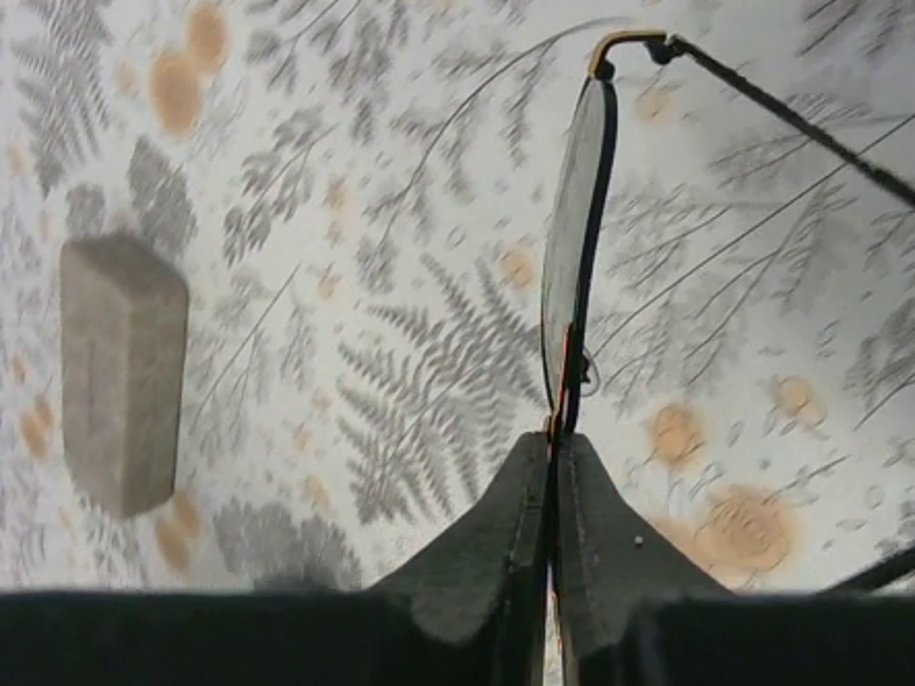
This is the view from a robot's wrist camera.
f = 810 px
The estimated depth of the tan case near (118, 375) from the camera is 0.42 metres.
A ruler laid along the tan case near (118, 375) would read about 0.16 metres.
